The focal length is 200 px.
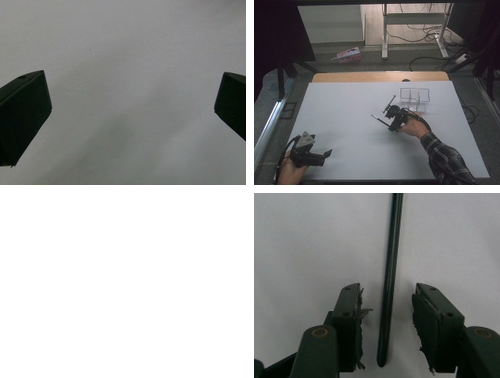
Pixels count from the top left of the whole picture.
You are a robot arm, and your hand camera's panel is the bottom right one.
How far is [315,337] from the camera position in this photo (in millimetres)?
65

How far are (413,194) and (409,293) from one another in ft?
0.18

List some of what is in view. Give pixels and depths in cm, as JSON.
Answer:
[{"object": "thin dark rod", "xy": [390, 267], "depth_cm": 11.2}]

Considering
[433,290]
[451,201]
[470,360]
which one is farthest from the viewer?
[451,201]

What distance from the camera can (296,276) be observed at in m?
0.11

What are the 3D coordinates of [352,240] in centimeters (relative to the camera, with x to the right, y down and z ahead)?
(-1.4, -2.5, 11.4)

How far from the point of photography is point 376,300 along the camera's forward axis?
0.11m

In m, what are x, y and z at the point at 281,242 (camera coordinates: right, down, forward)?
(-0.055, -0.025, 0.114)

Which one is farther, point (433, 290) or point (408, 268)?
point (408, 268)

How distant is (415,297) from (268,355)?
3.59 inches

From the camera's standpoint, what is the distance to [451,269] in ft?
0.37

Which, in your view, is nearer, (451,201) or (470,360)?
(470,360)

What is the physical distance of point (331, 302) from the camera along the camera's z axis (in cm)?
11.4

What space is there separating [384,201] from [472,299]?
73 mm

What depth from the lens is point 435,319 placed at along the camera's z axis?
0.07 m

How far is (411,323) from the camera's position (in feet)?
0.37

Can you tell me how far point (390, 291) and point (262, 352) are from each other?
84 mm

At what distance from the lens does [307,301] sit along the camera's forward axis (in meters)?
0.11
